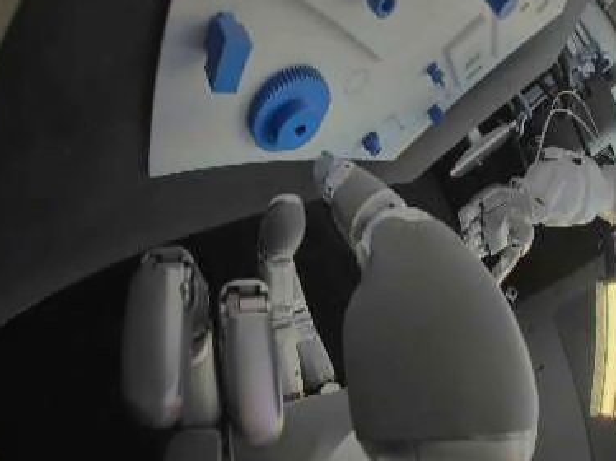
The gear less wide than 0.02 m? no
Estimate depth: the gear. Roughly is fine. 0.12 m
